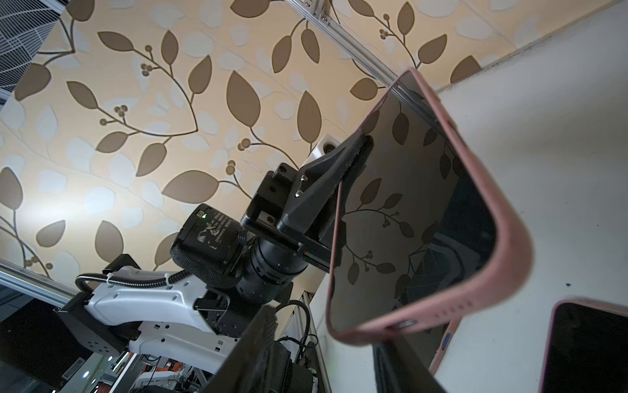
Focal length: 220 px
Operator: Tell me: right or left, which direction moves the gripper toward the pink case at pixel <504, 272>?
Robot: right
Operator: Does the phone at pixel <461, 228> sit right of your fingertips?
Robot: yes
Operator: Which vertical direction in image space increases the gripper's clearance from the pink case at pixel <504, 272>?
Robot: down
Operator: Which vertical direction in image space decreases the gripper's distance from the phone at pixel <461, 228>?
Robot: up
